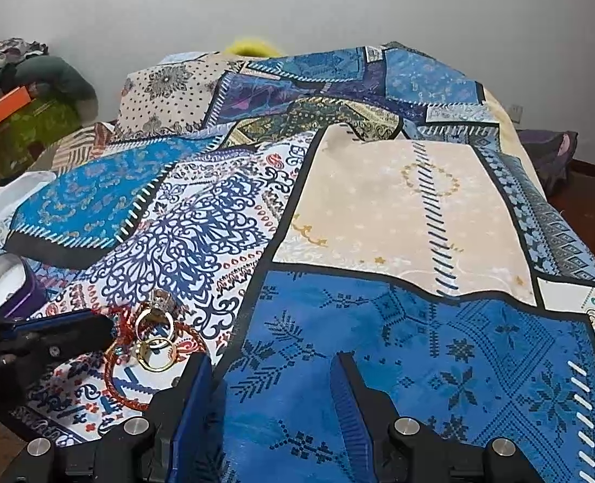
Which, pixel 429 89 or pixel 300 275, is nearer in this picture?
pixel 300 275

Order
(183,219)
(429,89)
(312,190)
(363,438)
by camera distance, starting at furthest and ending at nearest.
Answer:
1. (429,89)
2. (312,190)
3. (183,219)
4. (363,438)

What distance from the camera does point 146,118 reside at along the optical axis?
0.58 m

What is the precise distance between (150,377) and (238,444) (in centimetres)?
5.9

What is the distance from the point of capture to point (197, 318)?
0.16 metres

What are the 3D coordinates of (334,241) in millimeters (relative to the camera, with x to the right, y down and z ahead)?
(23, 0, 205)

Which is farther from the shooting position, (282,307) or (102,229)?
(102,229)

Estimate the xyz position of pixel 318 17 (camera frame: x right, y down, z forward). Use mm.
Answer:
(112, -948, 1181)

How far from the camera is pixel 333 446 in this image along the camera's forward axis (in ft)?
0.33

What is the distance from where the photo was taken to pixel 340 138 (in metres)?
0.31

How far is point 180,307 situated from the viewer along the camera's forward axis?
166mm

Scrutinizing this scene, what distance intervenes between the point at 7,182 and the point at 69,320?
1.88 m

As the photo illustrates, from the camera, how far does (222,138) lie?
456 millimetres

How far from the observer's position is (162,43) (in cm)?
128.0

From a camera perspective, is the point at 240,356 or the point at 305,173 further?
the point at 305,173

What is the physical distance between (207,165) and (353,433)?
310mm

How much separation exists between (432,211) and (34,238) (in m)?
0.40

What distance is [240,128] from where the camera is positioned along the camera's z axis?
461 mm

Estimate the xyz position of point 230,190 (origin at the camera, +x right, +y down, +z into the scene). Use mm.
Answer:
(-46, -36, 231)

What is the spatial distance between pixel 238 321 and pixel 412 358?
0.272 ft

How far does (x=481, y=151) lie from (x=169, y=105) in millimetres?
541

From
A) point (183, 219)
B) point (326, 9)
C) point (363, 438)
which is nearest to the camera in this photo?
point (363, 438)

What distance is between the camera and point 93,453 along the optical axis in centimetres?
5.9
